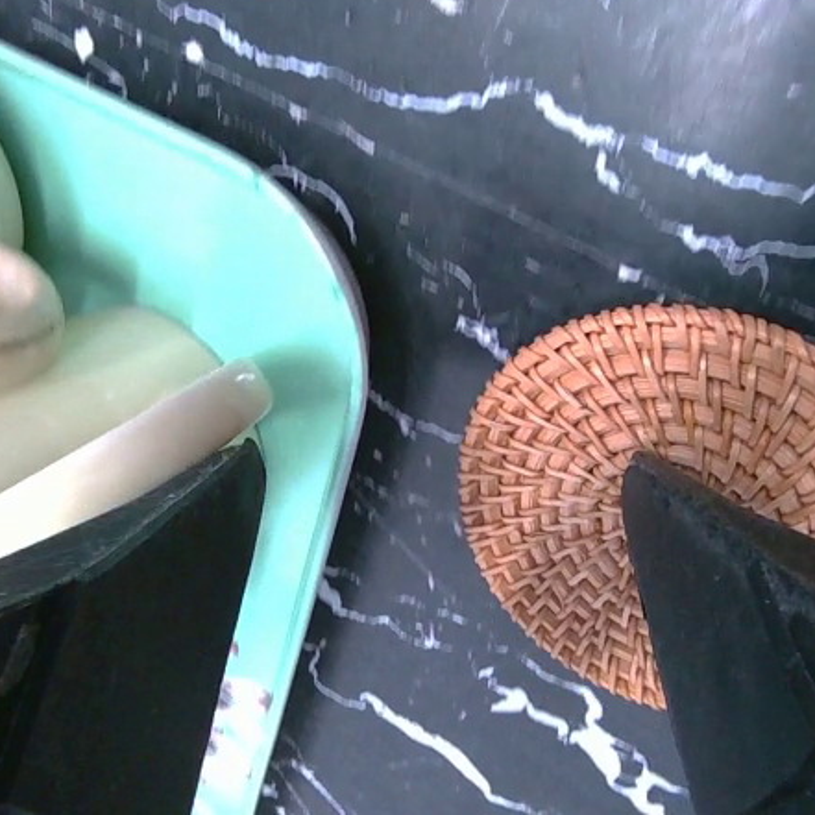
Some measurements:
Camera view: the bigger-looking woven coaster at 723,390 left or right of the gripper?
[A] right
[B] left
A
